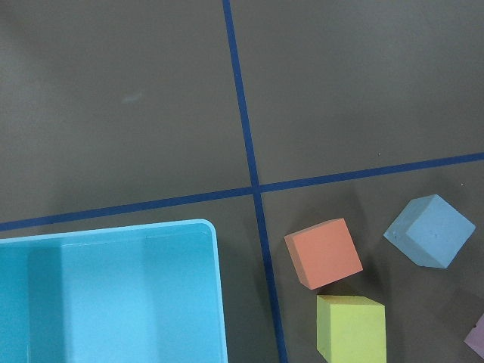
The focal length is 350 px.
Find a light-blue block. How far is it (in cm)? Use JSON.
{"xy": [429, 231], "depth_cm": 39.6}
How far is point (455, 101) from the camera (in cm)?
48.0
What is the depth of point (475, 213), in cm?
46.0
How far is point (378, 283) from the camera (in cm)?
44.0
